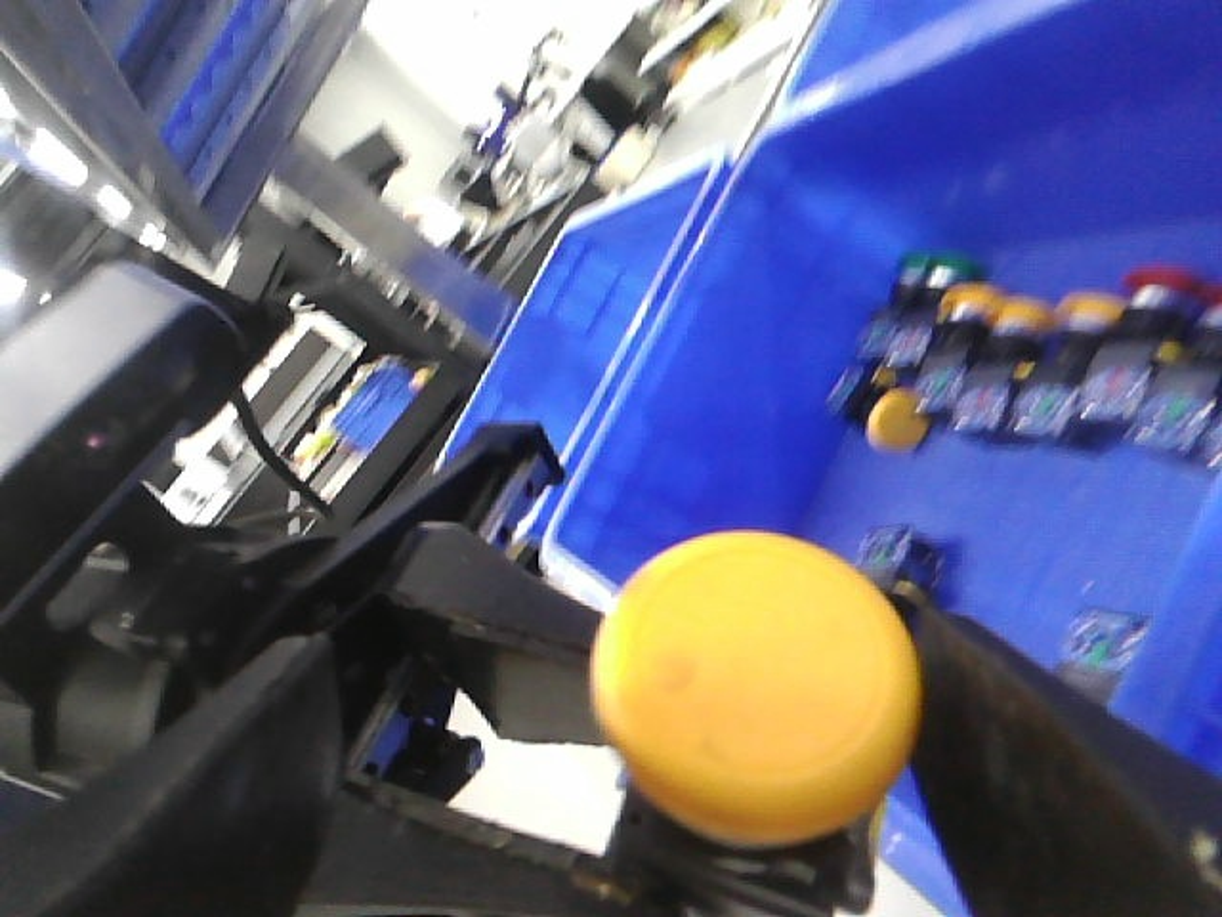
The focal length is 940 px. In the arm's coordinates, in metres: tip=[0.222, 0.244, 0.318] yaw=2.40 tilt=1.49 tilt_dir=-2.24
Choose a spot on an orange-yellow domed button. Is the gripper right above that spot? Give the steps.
Orange-yellow domed button: at (757, 677)
Where the gripper would land: (629, 695)
Error right in the image: about 0.017 m
Error up in the image: about -0.008 m
Image right, in the arm's axes = (cos(yaw), sin(yaw)) = (cos(2.40), sin(2.40)) = (-0.737, 0.675)
Image up, in the arm's axes = (-sin(yaw), cos(yaw)) = (-0.675, -0.737)
Move = error right * image right + error up * image up = 0.017 * (-0.737, 0.675) + (-0.008) * (-0.675, -0.737) = (-0.007, 0.017) m
New position = tip + move = (0.222, 0.244) + (-0.007, 0.017) = (0.215, 0.261) m
Distance to move = sqrt((-0.007)^2 + 0.017^2) = 0.018 m
Lined up (within 0.02 m)? 0.018 < 0.02, so yes
